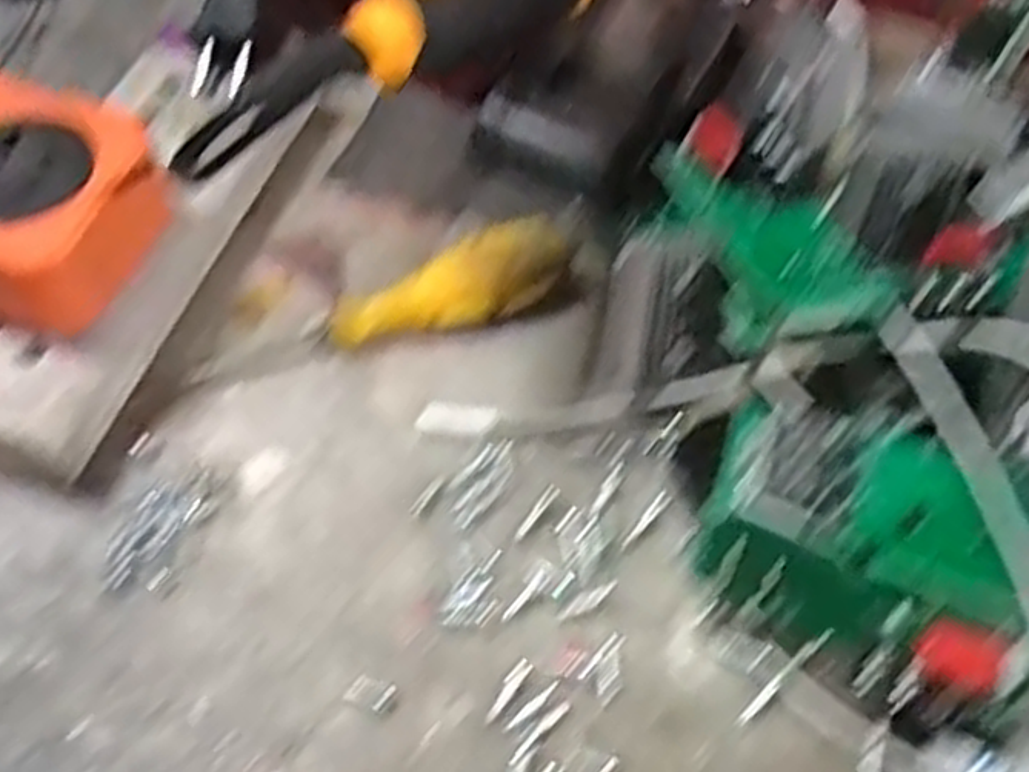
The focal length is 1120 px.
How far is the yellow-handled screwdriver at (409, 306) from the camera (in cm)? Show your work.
Edge pixels: (203, 365), (561, 290)
True span parallel to the image plane ≈ 11.2 cm
Span in pixels = √((561 - 203)² + (365 - 290)²) = 366 px
Depth = focal length × true span / span in pixels = 1120 × 11.2 / 366 = 34.3 cm
